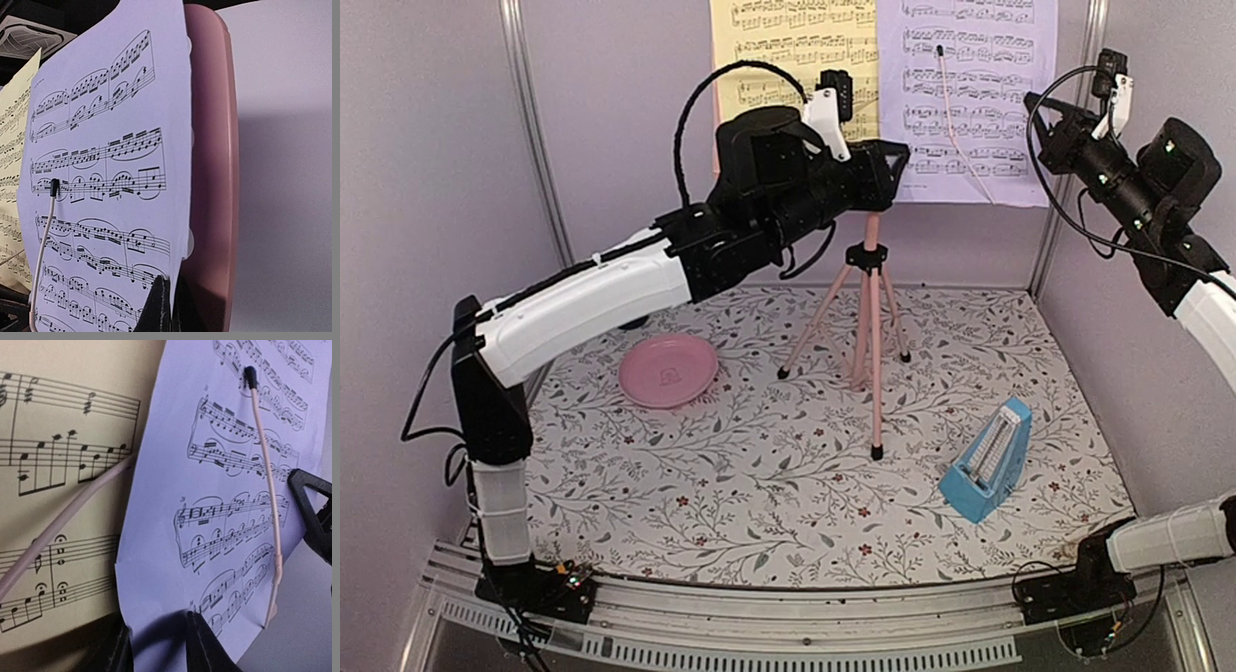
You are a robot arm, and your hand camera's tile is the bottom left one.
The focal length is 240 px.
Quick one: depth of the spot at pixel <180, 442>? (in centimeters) 8.2 centimeters
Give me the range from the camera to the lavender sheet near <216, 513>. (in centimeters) 11.0 centimeters
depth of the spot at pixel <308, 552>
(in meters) 0.482 meters
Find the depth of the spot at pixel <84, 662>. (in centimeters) 8.3 centimeters
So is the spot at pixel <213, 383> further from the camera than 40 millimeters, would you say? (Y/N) Y
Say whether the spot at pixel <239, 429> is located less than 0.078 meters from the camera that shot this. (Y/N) N
